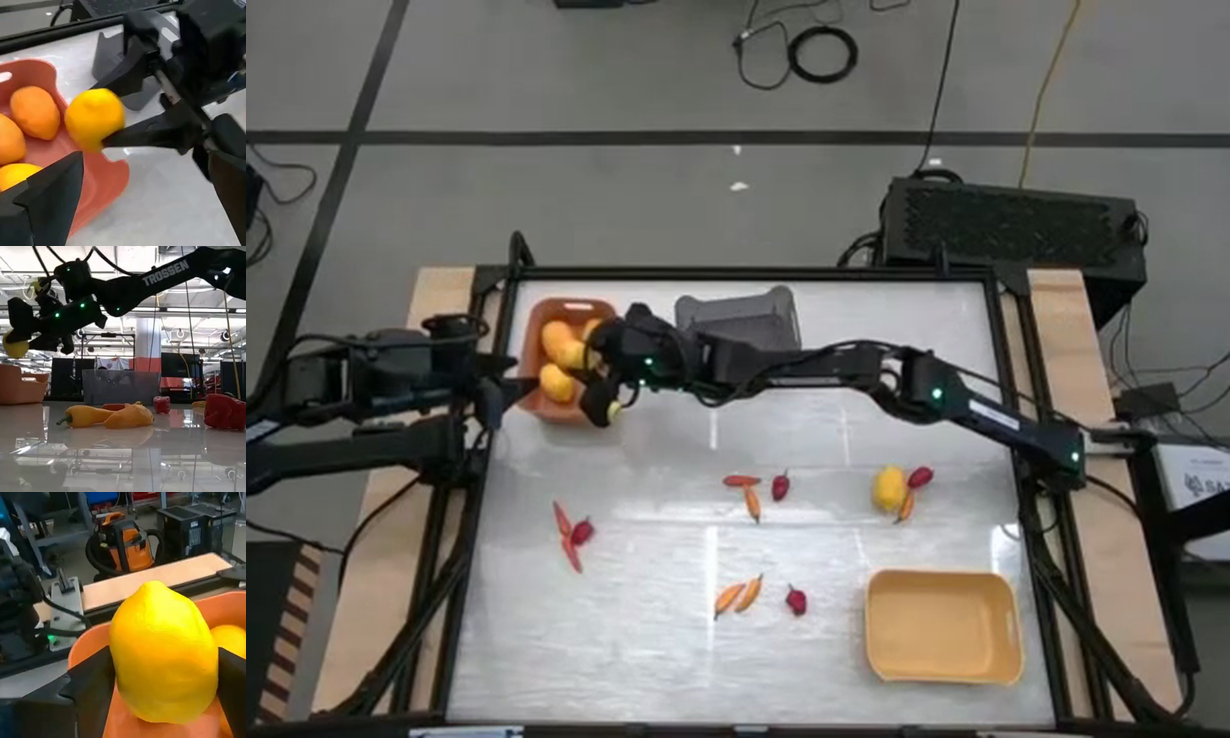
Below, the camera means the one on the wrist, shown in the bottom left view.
What move in the gripper's own frame would carry the fingertips to the lemon at column 163, row 651 (inches)? Return JSON. Positive means right and up and forward. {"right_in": -0.1, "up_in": 0.5, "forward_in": -0.8}
